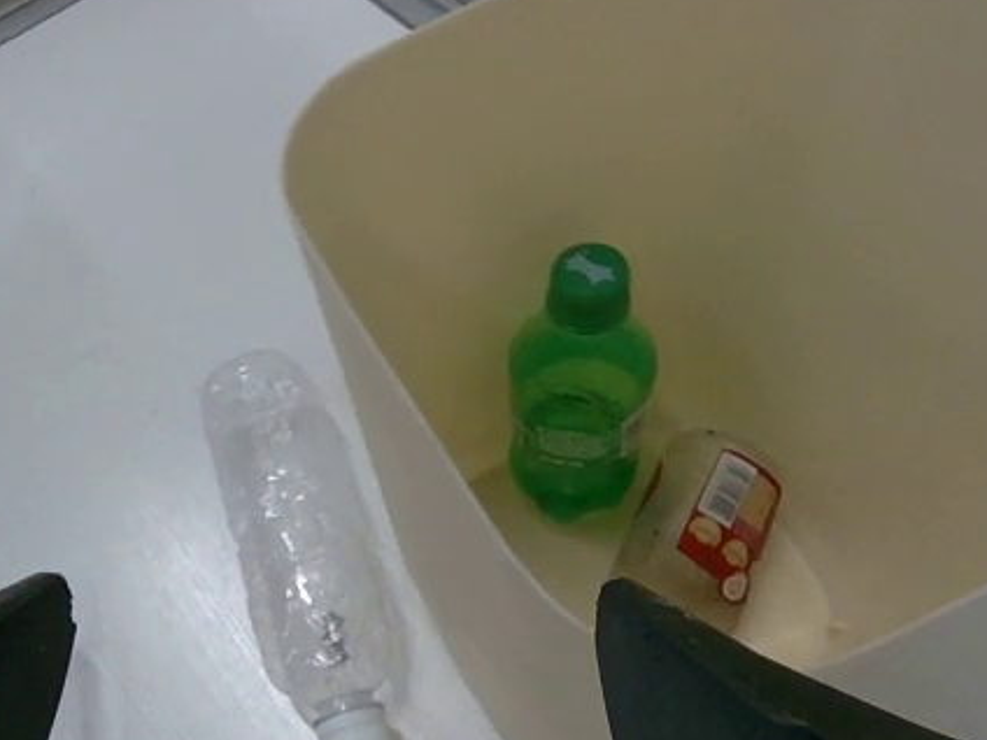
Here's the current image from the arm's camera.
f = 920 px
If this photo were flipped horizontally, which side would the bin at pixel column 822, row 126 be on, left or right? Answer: Left.
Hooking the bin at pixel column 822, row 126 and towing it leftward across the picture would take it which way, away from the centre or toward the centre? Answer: Toward the centre.
